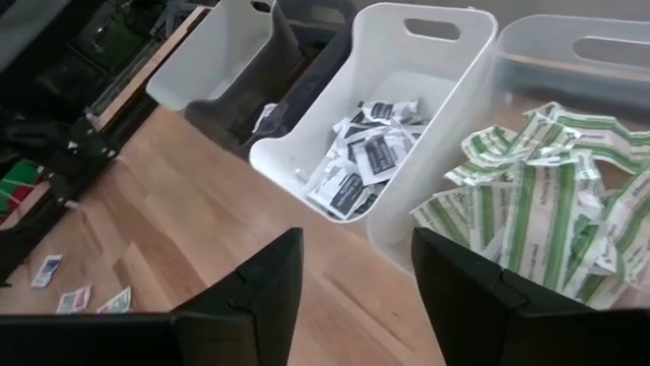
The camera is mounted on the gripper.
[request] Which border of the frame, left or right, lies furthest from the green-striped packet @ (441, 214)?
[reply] left
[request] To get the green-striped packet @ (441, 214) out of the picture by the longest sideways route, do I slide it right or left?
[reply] left
